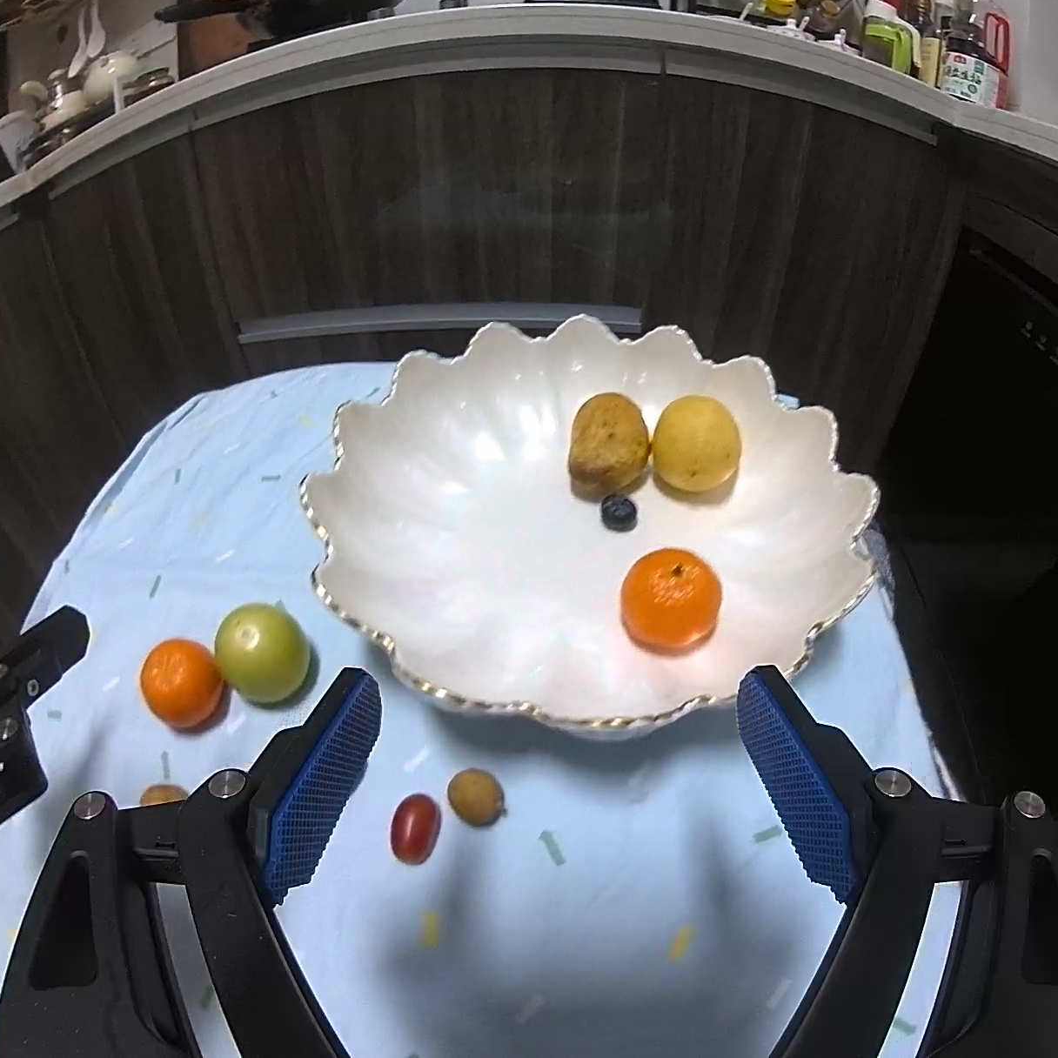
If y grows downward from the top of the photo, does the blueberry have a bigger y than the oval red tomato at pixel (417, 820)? No
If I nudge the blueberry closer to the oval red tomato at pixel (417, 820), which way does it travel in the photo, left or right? Left
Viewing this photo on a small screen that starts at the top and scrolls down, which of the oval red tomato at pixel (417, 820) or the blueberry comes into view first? The blueberry
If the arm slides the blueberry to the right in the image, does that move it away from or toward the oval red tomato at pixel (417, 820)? Away from
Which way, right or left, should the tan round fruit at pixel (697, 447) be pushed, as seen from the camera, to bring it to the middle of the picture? Left
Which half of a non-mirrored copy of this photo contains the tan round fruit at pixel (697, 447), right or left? Right
